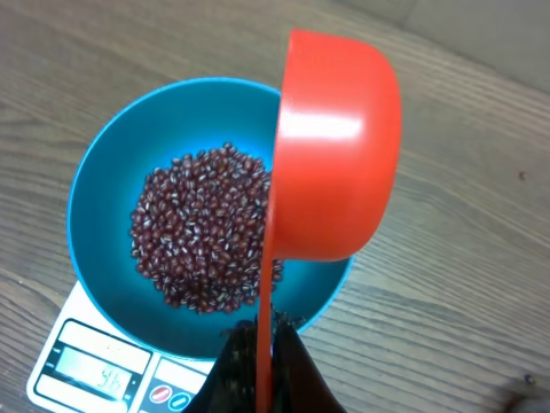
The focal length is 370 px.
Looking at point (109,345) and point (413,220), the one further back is point (413,220).
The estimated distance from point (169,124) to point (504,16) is 344 mm.
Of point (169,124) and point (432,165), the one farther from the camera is point (432,165).
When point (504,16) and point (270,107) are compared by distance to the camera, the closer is point (270,107).
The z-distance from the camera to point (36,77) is 330 mm.
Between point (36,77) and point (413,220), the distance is 362 mm.
